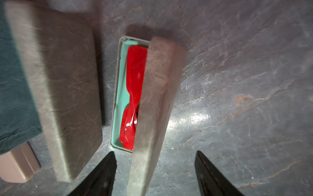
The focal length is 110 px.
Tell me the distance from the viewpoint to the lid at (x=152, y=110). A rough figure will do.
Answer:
8 cm
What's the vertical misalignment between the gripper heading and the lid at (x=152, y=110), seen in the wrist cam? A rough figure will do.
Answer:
up by 4 cm
